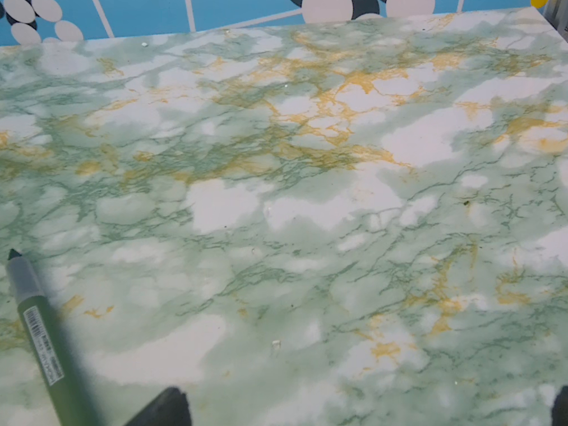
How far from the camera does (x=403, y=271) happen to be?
19.5 centimetres

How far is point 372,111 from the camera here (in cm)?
27.9

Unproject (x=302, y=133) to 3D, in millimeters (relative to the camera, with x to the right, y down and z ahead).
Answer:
(16, -55, 276)

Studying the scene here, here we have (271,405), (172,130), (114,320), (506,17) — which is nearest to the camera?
(271,405)

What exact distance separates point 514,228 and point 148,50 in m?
0.350

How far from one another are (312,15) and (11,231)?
0.315m

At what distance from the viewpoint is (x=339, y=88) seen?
303 mm

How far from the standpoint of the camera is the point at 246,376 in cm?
18.1

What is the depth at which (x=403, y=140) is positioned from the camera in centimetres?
25.4

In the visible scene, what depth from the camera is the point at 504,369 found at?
157mm

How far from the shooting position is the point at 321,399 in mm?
168

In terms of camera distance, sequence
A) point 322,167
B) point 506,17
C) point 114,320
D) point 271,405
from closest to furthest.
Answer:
point 271,405 < point 114,320 < point 322,167 < point 506,17

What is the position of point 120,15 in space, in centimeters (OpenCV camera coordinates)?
(-16.1, -19.2, 42.3)

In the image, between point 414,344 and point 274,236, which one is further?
point 274,236

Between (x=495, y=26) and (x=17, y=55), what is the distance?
0.454 m

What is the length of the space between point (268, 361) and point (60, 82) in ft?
0.999

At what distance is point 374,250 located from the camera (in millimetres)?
206

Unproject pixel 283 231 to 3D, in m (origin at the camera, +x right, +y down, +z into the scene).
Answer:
(0.002, 0.010, 0.226)

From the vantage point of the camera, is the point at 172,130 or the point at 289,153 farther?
the point at 172,130

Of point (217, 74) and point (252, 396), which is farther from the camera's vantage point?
point (217, 74)

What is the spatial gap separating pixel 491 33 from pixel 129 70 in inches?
13.20

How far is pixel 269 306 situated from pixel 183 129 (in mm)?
157

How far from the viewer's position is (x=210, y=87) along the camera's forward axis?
0.329 m
